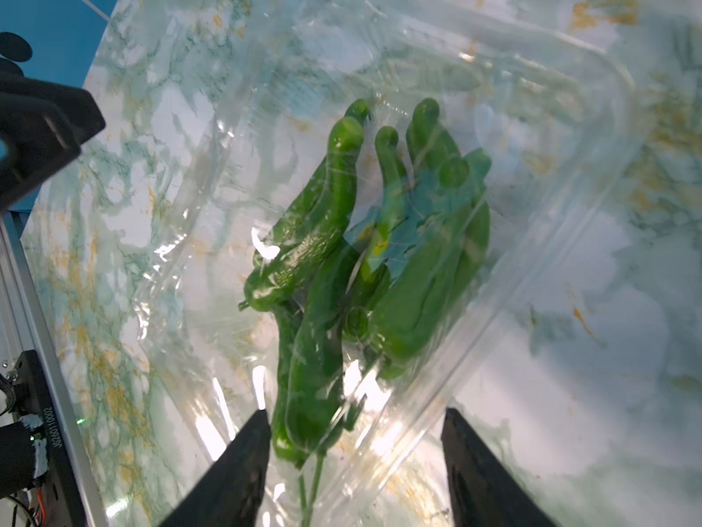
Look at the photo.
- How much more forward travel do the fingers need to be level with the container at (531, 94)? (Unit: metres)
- 0.085m
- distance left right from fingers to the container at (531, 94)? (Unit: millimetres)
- 80mm to the right
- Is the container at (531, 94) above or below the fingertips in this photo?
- above
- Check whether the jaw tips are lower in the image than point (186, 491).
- no
